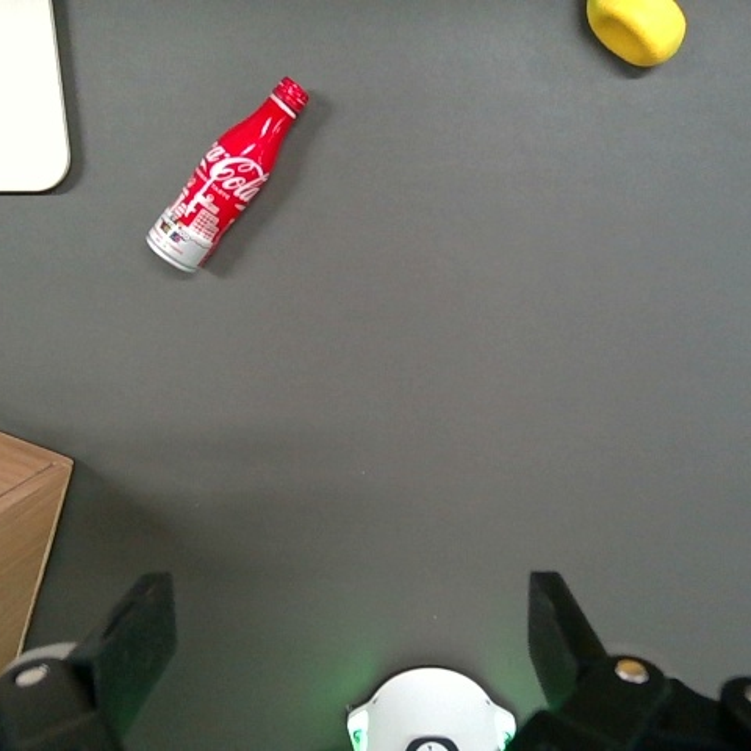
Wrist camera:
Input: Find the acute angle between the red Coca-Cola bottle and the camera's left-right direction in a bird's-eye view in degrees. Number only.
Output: 48
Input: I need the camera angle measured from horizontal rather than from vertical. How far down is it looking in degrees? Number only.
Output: 77
